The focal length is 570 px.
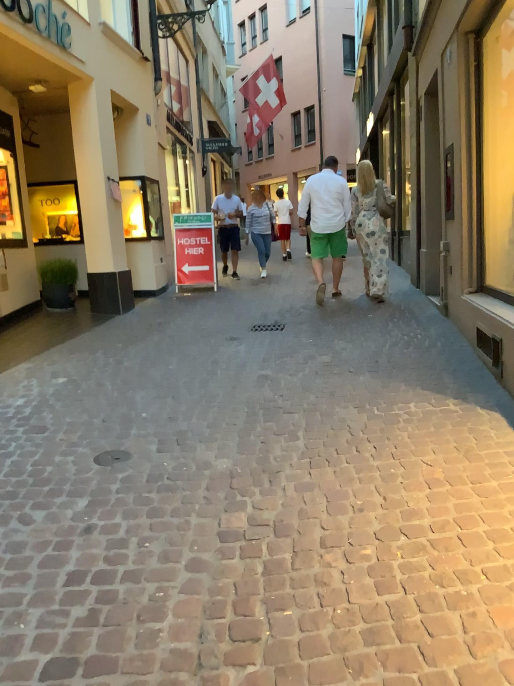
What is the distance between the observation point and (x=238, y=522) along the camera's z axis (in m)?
2.39

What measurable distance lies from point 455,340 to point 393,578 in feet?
10.5

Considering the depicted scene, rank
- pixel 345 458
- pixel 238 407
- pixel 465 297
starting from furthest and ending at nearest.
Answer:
pixel 465 297
pixel 238 407
pixel 345 458

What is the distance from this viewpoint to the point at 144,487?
2.73m

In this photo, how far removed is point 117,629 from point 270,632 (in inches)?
19.1

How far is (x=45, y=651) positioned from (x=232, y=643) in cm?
57

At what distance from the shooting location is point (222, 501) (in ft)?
8.47

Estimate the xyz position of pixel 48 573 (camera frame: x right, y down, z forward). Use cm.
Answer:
(-76, 87, 210)

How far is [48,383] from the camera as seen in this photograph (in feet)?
14.6

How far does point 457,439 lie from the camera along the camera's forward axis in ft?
9.59

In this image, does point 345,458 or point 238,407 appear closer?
point 345,458

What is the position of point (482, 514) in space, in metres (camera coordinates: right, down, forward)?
(0.89, 0.70, 2.25)

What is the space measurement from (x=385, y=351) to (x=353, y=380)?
77 cm

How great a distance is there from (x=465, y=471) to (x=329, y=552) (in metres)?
0.84

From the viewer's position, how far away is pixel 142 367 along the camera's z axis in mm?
4770

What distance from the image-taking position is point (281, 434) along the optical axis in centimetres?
328

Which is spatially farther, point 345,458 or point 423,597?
point 345,458

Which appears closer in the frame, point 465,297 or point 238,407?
point 238,407

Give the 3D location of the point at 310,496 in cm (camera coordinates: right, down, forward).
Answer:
(24, 71, 255)

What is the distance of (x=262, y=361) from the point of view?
15.6 ft

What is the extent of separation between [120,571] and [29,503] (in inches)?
29.1

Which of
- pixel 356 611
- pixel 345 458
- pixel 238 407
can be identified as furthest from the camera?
pixel 238 407

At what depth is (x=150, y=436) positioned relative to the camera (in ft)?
11.0
